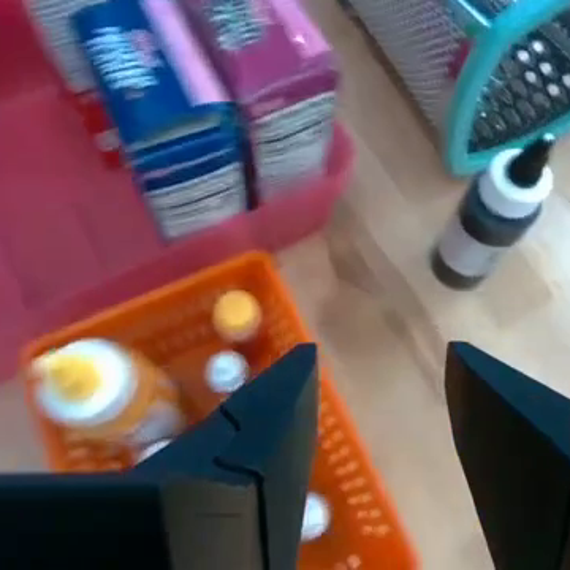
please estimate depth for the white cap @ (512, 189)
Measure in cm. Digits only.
21.5
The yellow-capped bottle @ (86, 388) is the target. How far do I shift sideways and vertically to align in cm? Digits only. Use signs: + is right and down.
-9.3, 3.4
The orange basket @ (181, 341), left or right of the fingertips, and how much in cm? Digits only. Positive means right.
-9.3
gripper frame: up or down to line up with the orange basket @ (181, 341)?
down
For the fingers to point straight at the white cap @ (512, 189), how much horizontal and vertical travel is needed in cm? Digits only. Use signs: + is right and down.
6.0, -1.6
